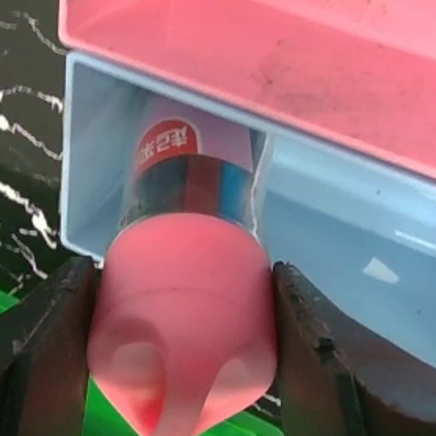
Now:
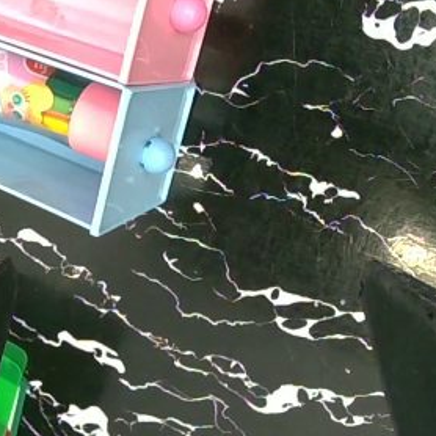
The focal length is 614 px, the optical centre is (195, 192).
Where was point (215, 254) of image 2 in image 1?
out of view
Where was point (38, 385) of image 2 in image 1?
out of view
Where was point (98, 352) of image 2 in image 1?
out of view
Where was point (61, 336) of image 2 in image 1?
hidden
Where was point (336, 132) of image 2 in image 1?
out of view
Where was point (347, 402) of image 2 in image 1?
out of view
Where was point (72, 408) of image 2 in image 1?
out of view
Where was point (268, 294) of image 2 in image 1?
out of view
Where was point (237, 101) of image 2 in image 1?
out of view
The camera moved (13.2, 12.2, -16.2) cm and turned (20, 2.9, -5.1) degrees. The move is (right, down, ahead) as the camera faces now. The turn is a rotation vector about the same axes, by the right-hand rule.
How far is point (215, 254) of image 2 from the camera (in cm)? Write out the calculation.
Match in image 1: out of view, so can't triangulate
Depth by eye ≈ 35.7 cm
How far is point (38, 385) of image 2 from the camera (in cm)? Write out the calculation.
Match in image 1: out of view, so can't triangulate
Depth by eye ≈ 42.5 cm
